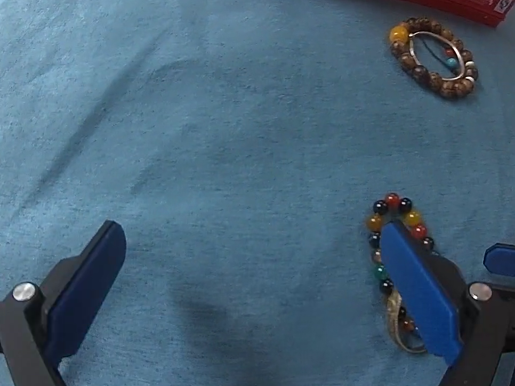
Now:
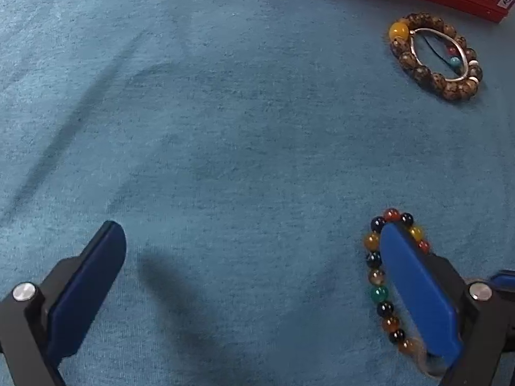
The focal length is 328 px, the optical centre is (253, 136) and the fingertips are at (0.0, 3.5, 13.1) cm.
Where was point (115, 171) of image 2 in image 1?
[138, 157]
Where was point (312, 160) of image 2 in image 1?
[319, 149]
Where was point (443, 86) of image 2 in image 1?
[440, 85]
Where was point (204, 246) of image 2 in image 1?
[221, 223]
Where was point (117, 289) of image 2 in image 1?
[137, 264]
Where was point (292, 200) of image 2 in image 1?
[301, 184]
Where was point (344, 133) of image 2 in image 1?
[347, 125]
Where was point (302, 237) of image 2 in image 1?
[309, 217]
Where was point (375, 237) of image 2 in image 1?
[377, 218]
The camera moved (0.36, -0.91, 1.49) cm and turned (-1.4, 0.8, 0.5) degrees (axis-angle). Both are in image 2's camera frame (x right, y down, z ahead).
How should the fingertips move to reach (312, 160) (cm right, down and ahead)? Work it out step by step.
Same point in image 1: (319, 149)
Lens distortion: small
With the camera's turn undone = (319, 149) rotated by (1.4, -0.8, -0.5) degrees = (314, 140)
Shift in y = 140 - 160 = -20 px
Pixels from centre = 140 - 136 = 4 px
Depth = (focal length · move down - pixels from centre · move ahead) / shift = (328 · (-0.91) - 4 · 1.49) / (-20) = (-298.48 - 5.96) / (-20) = -304.44 / (-20) = 15.2 cm
Right of the camera = (x - centre x) · depth / focal length = (312 - 253) · 15.2 / 328 = 2.7 cm
Down from the camera = (y - centre y) · depth / focal length = (160 - 136) · 15.2 / 328 = 1.1 cm
Offset = (right, down, depth) - fingertips = (2.7, 1.1, 15.2) - (0.0, 3.5, 13.1) = (2.7, -2.4, 2.1) cm
Is that point where the fingertips would close? no
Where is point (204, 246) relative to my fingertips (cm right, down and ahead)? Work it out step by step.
Same point in image 1: (221, 223)
Lens distortion: too large to triangulate
Estimated depth ≈ 12.8 cm
Right of the camera ≈ -2.0 cm
Down from the camera ≈ 4.5 cm
Offset = (right, down, depth) - fingertips = (-2.0, 4.5, 12.8) - (0.0, 3.5, 13.1) = (-2.0, 1.0, -0.3) cm
Is that point where the fingertips would close? yes
